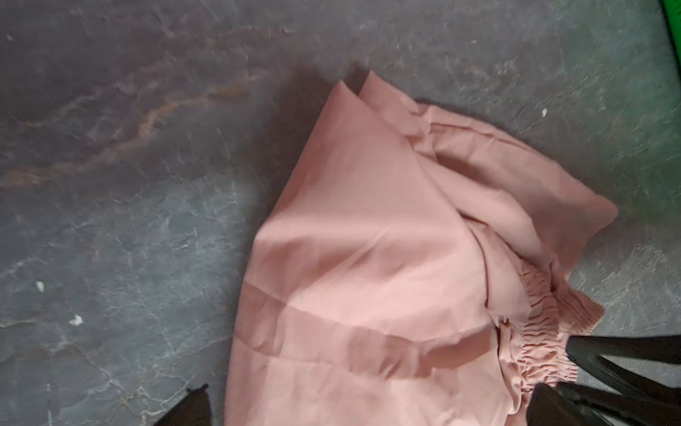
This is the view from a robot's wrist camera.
I'd like the distance from the camera to the spot at (x=462, y=112). Measure in inches.
Answer:
11.5
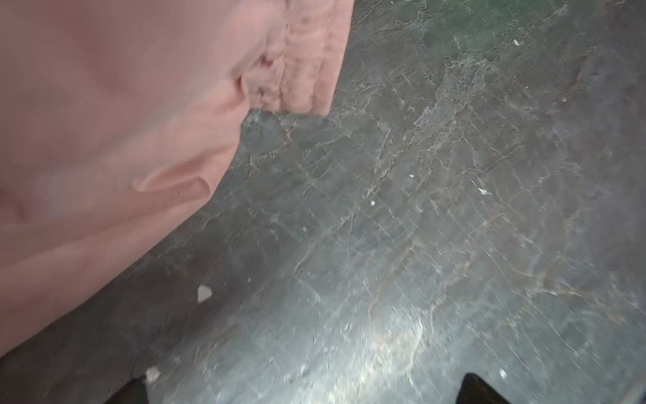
I'd like the distance from the camera to the spot at (x=563, y=296). Measure in inches.
Answer:
10.3
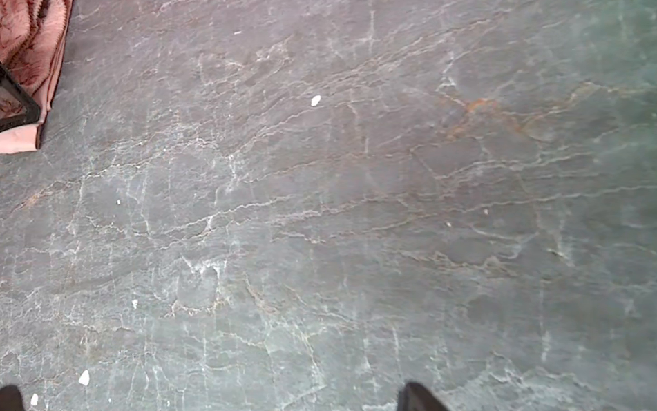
I'd like the distance from the camera to the spot at (x=636, y=231). Measure in inches.
Answer:
9.9
